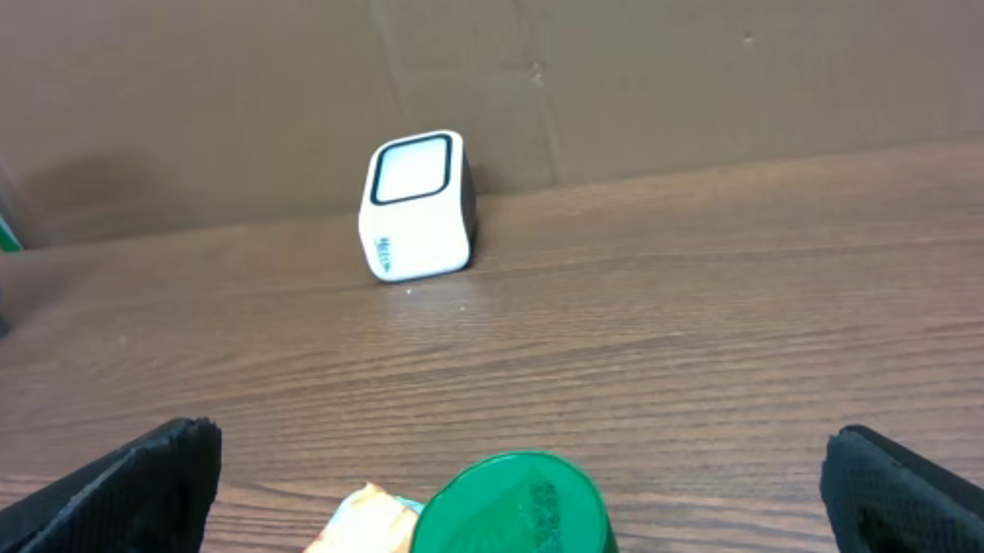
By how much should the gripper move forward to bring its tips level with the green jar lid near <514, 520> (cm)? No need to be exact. 7 centimeters
